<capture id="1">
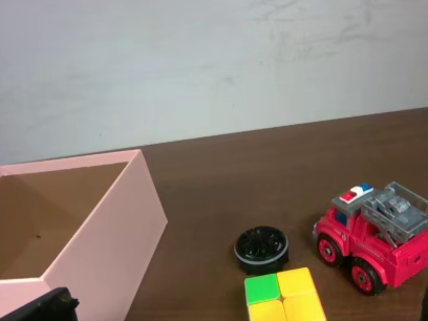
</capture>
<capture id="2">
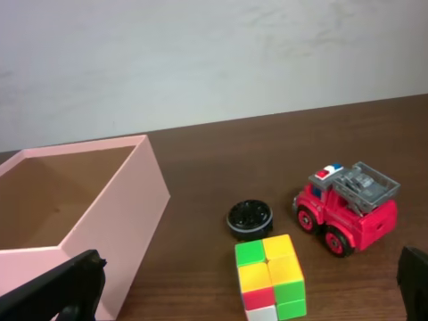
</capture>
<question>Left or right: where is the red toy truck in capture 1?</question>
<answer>Right</answer>
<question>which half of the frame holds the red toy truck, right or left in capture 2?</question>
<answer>Right</answer>
